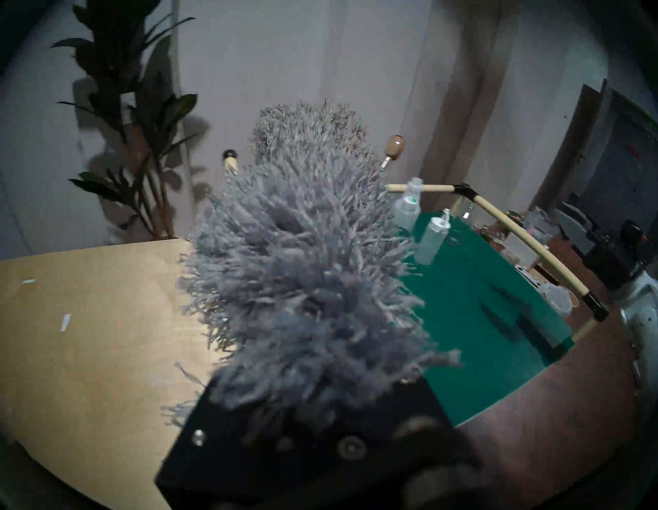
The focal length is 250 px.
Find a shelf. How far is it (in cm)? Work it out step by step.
Location: (480, 320)
Edge pixels: (431, 263), (519, 387)
Apparent size = √((519 - 431)² + (387 - 263)²) = 152 px
Actual size ≈ 34.9 cm
Depth = focal length × actual size / apparent size = 250 × 34.9 / 152 = 57.4 cm
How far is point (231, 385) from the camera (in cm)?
6.3
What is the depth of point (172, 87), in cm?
100.3
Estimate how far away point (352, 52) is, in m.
1.161
